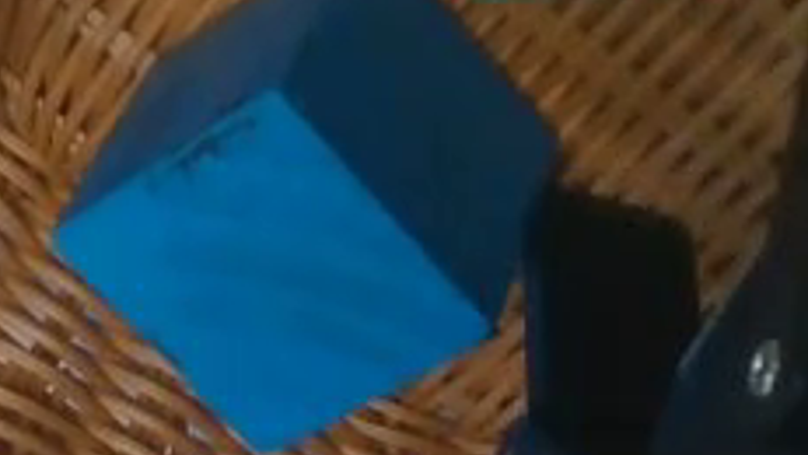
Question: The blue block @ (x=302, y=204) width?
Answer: 6.8 cm

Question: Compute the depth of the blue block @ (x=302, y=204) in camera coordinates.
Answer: 29.7 cm

